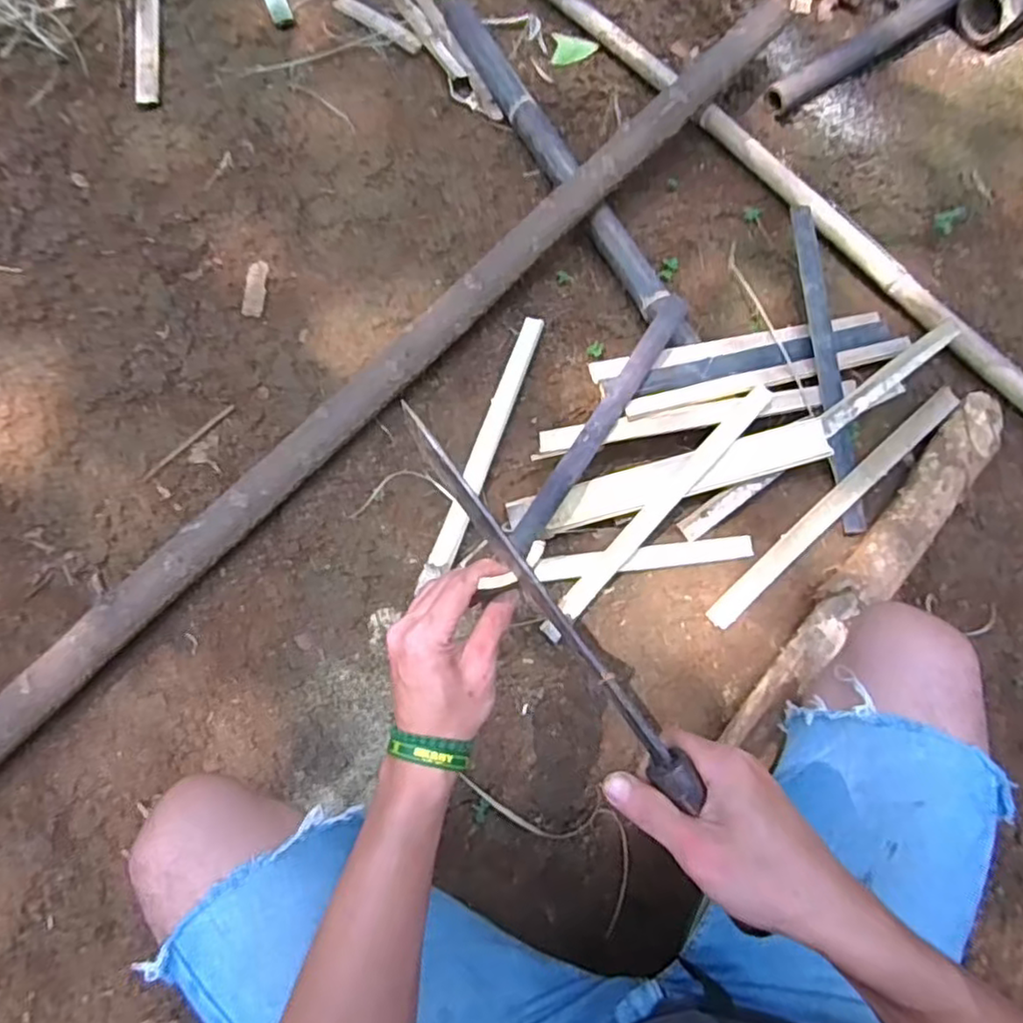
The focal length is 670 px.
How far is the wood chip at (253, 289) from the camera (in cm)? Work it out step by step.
Edge pixels: (261, 260), (252, 318)
Real size ≈ 8.7 cm
Apparent size = √((261 - 252)² + (318 - 260)²) = 59 px
Depth = focal length · real size / apparent size = 670 · 8.7 / 59 = 98.8 cm
